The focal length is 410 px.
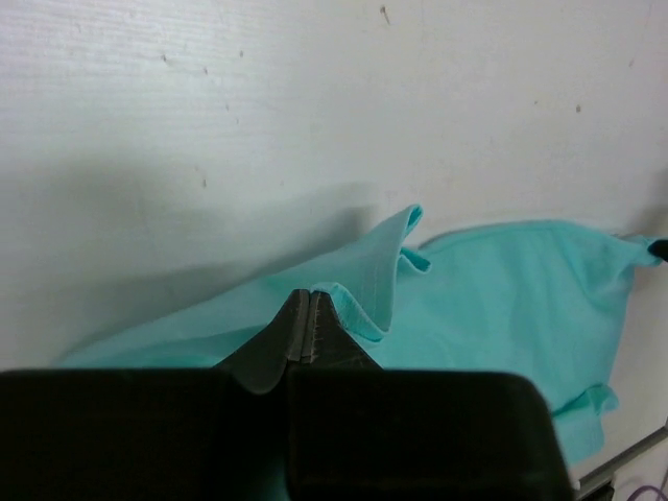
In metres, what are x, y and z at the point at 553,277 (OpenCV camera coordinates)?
(0.214, 0.021, 0.382)

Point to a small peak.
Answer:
(360, 292)

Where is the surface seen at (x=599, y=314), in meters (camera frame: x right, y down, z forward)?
(0.301, 0.066, 0.447)

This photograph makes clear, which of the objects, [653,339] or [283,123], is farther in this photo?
[653,339]

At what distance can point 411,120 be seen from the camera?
0.26m

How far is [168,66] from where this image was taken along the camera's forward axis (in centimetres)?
18.7

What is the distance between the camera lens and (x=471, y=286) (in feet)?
1.08

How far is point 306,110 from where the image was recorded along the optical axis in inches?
8.82

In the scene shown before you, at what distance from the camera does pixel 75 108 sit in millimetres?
174

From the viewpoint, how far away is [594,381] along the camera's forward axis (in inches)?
19.37

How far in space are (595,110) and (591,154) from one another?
0.124 ft

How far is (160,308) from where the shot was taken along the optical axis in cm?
21.7

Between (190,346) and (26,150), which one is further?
(190,346)

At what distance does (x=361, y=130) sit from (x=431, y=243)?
0.330ft

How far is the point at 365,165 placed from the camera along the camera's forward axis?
0.25 m

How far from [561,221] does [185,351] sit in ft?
1.08

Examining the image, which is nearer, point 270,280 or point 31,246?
point 31,246

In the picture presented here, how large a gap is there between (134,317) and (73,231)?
0.05m
